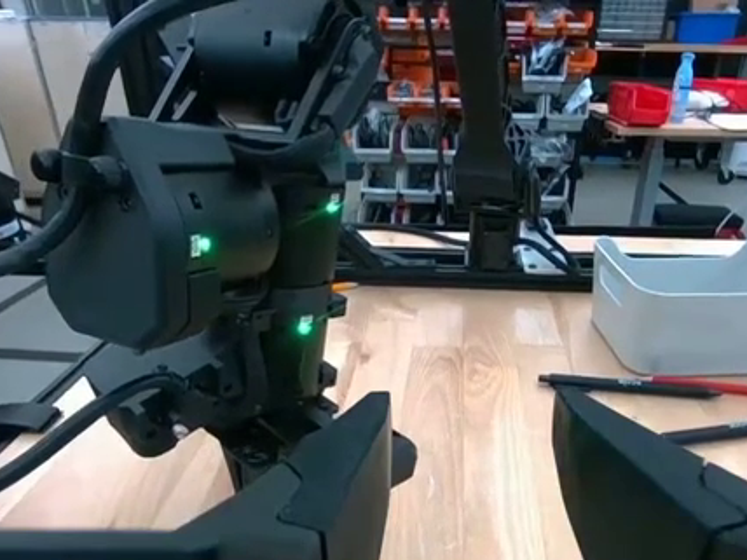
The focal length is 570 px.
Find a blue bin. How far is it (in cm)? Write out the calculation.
Pixel: (705, 27)
Opposite edges: (678, 27), (737, 27)
Size in the image = 737 - 678 = 59 px
Physical size ≈ 38.1 cm
Distance from the camera = focal length * physical size / size in the image = 570 * 38.1 / 59 = 368.1 cm
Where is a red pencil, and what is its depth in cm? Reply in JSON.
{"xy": [725, 386], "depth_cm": 45.7}
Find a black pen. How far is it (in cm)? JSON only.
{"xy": [613, 384], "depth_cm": 45.9}
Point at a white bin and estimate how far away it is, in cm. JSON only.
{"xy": [714, 314], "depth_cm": 44.6}
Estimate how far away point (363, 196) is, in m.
2.329
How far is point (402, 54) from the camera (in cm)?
212.7
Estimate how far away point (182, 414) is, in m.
0.243
